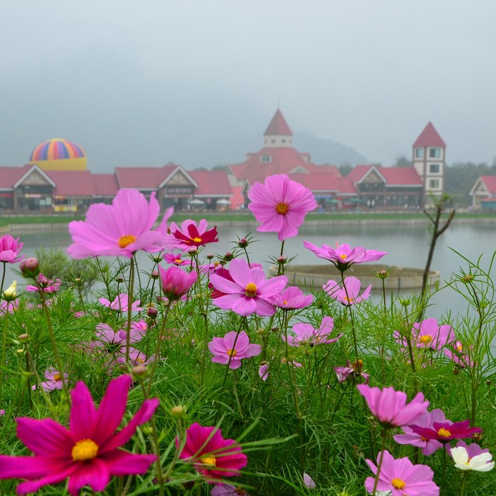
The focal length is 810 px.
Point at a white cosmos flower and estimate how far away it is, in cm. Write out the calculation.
Location: (472, 462)
Opposite edges: (451, 455), (494, 465)
Size in pixels = sqrt((494 - 451)**2 + (465 - 455)**2) = 44 px
Physical size ~ 5.5 cm
Distance = focal length * physical size / size in pixels = 810 * 5.5 / 44 = 101.2 cm
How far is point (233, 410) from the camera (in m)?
1.026
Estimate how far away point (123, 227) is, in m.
0.993
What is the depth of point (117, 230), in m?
0.993
